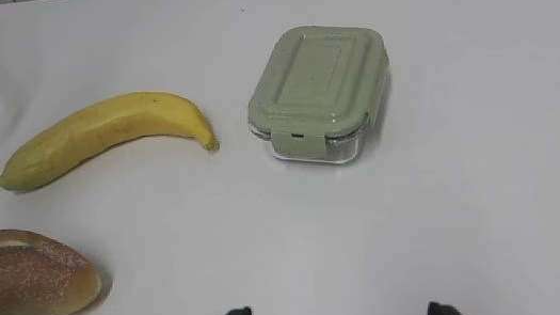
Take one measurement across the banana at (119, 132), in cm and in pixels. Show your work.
True size ~ 17.1 cm
Opposite edges: (12, 156), (204, 114)
Size in the image = sqrt((204 - 12)**2 + (156 - 114)**2) = 197 px
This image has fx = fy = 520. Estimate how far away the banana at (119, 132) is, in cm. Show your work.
Depth = focal length * true size / size in the image = 520 * 17.1 / 197 = 45.1 cm
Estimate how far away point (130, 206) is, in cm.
46.3
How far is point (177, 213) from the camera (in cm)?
45.4
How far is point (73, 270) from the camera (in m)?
0.378
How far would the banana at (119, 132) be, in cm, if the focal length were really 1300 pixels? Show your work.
Depth = focal length * true size / size in the image = 1300 * 17.1 / 197 = 112.8 cm
